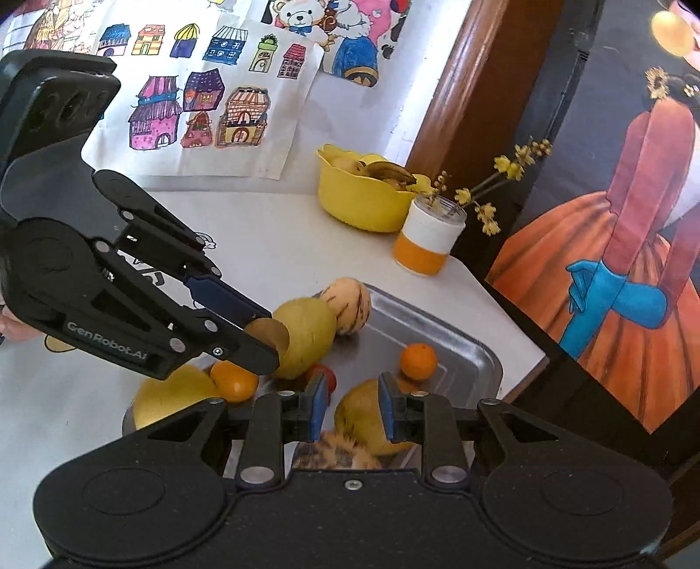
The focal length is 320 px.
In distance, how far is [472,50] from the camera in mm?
421

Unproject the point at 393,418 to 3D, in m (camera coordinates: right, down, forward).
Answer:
(0.013, 0.039, 0.105)

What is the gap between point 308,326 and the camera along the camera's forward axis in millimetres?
236

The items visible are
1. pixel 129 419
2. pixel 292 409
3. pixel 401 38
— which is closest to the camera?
pixel 292 409

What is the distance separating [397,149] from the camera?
1.995ft

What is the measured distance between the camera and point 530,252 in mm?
648

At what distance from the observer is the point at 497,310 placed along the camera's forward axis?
1.529ft

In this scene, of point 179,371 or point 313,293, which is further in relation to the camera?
point 313,293

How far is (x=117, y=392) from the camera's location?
0.181 m

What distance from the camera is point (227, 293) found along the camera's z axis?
0.176m

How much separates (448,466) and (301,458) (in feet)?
0.382

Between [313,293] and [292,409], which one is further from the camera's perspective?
[313,293]

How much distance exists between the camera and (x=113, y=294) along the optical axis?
0.320 ft

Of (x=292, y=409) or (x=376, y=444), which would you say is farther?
(x=376, y=444)

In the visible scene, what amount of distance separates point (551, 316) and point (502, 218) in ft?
0.822

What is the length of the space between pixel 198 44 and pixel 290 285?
0.358 meters

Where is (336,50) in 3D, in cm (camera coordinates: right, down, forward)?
(-2.9, -41.1, 41.9)

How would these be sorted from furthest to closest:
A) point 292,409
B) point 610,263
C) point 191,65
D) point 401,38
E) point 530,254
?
point 530,254 → point 610,263 → point 401,38 → point 191,65 → point 292,409

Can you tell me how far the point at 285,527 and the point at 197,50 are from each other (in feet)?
1.626

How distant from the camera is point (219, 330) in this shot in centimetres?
14.0

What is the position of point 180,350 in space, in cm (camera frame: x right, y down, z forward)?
(-6.8, 1.9, 11.5)

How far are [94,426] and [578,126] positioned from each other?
0.850 metres

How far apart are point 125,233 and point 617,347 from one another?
789 mm
